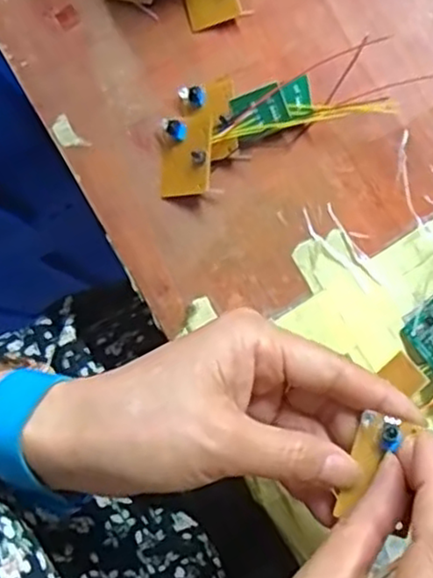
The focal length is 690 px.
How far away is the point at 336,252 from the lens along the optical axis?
0.363 metres

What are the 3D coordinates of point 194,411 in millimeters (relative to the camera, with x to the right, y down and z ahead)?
(-7, 43, 247)

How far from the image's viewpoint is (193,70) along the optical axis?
1.301ft

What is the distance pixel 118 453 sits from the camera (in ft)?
0.812

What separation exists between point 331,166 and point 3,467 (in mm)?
220

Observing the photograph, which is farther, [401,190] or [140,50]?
[140,50]

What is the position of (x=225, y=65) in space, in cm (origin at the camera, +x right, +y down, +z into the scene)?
(0.6, -12.7, 39.1)

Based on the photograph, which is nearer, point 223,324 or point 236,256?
point 223,324

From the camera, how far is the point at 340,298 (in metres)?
0.355

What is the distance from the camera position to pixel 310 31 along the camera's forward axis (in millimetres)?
387

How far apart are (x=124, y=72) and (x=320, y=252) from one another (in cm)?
15.7

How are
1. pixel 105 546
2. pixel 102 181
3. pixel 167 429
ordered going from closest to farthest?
pixel 167 429
pixel 105 546
pixel 102 181

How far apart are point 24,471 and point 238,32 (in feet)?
0.857

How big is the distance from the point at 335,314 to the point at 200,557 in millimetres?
155

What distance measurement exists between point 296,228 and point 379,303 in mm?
60

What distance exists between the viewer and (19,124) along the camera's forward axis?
0.585 m

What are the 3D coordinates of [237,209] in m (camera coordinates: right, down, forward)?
(0.012, -0.043, 0.373)

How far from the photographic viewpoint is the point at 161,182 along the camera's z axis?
38.3cm

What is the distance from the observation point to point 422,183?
362 mm

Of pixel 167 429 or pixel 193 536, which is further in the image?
pixel 193 536

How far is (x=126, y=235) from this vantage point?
0.383 metres

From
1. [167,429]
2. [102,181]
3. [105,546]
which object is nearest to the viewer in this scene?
[167,429]
